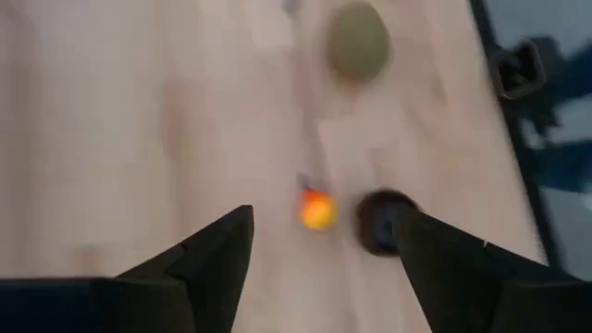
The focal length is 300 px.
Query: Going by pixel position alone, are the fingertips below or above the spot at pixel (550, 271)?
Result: Above
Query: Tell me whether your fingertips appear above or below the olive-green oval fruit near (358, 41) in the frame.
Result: Below
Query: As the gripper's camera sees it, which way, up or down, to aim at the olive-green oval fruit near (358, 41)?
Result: Up
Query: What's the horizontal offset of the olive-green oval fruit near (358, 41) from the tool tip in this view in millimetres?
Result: 43 millimeters right
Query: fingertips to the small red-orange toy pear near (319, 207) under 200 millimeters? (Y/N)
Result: Y
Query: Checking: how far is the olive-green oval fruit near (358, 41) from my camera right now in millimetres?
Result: Roughly 266 millimeters
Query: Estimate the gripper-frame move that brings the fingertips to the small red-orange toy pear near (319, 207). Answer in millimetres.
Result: 7 millimeters right, 60 millimeters down and 129 millimeters forward
